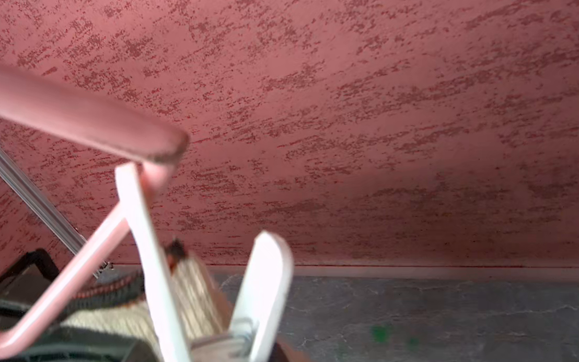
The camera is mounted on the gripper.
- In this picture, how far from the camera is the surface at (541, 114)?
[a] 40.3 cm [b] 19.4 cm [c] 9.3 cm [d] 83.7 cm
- a
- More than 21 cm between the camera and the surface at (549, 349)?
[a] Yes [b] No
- a
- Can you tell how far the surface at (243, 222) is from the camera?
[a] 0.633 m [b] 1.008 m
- a
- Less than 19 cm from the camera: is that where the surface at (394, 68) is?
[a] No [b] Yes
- a
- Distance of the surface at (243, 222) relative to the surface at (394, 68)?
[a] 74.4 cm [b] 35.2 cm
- b
